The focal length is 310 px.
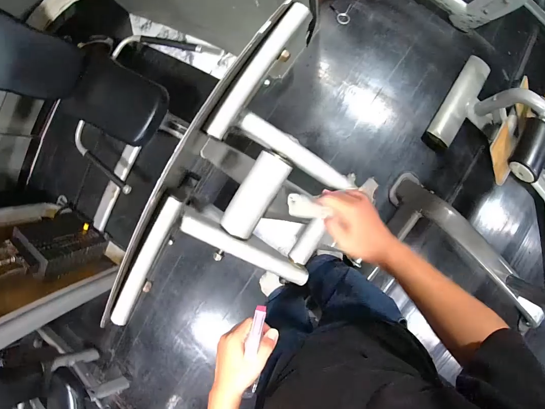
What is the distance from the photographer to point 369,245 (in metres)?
0.43

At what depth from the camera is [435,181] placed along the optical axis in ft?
4.06

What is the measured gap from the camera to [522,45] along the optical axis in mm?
1081

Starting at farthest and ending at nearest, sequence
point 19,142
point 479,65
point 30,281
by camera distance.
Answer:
point 19,142 > point 479,65 > point 30,281

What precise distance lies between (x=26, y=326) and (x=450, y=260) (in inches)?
62.80

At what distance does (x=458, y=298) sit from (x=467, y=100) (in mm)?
1144

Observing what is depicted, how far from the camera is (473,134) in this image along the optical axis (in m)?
1.14

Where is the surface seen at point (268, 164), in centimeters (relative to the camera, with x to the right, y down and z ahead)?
(-0.7, -6.5, 50.7)

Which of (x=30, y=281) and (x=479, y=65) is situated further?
(x=479, y=65)

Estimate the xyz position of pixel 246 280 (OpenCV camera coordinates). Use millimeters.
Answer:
(-114, 334, 1351)

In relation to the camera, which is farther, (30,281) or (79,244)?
(79,244)

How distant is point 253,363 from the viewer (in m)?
0.39

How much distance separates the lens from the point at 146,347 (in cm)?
143.4

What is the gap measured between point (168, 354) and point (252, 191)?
1303mm

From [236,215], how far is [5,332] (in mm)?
823

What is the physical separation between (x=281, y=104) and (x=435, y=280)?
1.04 m

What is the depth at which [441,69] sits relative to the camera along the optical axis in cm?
116.0

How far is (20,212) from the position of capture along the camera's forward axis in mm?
1126

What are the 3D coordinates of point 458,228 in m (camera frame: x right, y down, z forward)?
(0.738, 0.070, 1.085)

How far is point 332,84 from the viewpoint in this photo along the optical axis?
125.9 centimetres

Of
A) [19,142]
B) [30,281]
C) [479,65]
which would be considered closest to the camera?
[30,281]

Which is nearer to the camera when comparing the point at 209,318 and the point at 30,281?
the point at 30,281

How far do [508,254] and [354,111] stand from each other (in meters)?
1.04
